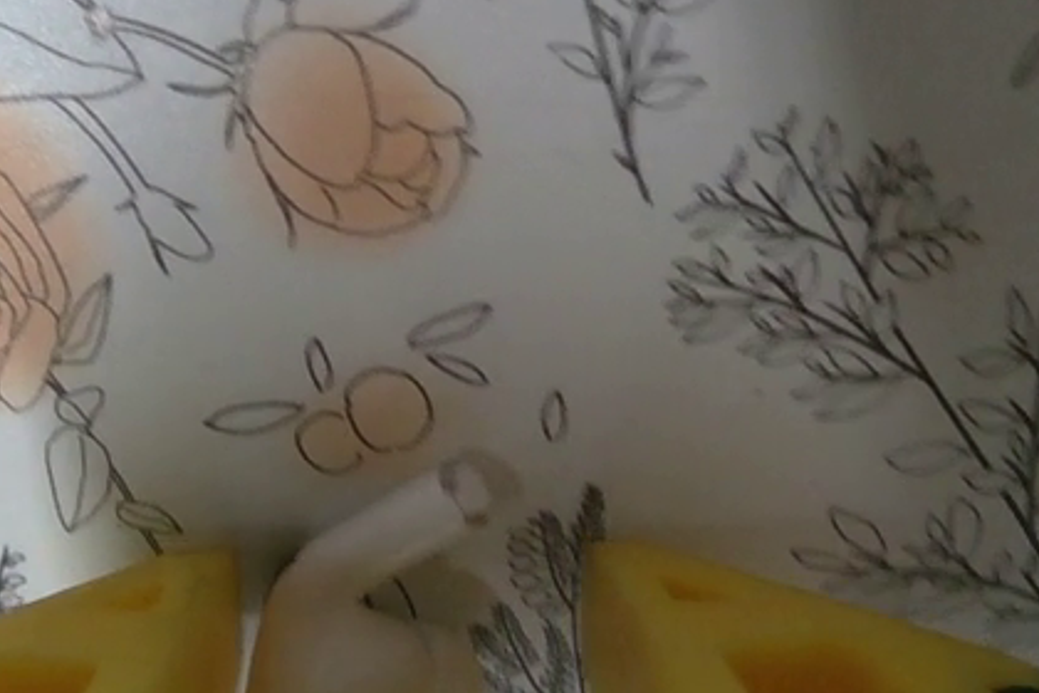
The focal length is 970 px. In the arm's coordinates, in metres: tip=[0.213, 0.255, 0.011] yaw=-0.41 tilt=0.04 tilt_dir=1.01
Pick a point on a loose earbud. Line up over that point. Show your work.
Loose earbud: at (347, 654)
Going straight down, the gripper lands at: (412, 590)
Gap right in the image ≈ -0.006 m
Gap up in the image ≈ -0.001 m
Image right, in the arm's axes = (cos(yaw), sin(yaw)) = (cos(-0.41), sin(-0.41)) = (0.917, -0.399)
Image up, in the arm's axes = (-sin(yaw), cos(yaw)) = (0.399, 0.917)
Move = gap right × image right + gap up × image up = -0.006 × (0.917, -0.399) + (-0.001) × (0.399, 0.917) = (-0.006, 0.001) m
Goal = tip + move = (0.213, 0.255) + (-0.006, 0.001) = (0.207, 0.256) m
Distance to move = √((-0.006)² + 0.001²) = 0.006 m
Already lined up (within 0.02 m)? 0.006 < 0.02, so yes
